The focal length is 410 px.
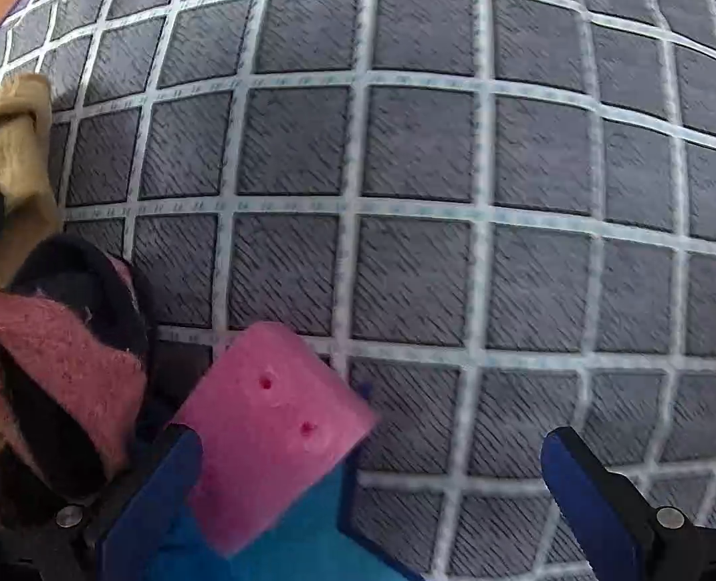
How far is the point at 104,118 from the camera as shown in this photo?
12.1cm

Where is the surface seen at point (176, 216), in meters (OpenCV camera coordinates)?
(-0.057, -0.024, 0.120)

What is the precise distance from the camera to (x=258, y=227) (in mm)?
118

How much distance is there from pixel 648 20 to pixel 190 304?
19.6 cm

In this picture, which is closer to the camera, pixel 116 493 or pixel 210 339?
pixel 116 493

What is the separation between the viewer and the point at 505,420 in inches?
4.48

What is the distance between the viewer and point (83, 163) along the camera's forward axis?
12.3cm

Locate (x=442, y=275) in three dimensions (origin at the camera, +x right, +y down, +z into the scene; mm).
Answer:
(24, -4, 114)

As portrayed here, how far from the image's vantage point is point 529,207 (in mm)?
111

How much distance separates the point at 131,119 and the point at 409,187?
100mm

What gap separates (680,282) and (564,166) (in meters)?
0.057

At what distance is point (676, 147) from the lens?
10.4 cm

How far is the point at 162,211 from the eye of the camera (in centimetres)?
12.1

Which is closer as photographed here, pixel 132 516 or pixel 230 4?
pixel 132 516

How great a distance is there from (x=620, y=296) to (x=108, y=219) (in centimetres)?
16.9

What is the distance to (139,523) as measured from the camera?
0.228 feet

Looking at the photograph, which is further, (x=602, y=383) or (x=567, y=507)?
(x=602, y=383)

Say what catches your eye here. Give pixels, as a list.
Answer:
- pink-and-black sock (54, 362)
- pink sponge (273, 443)
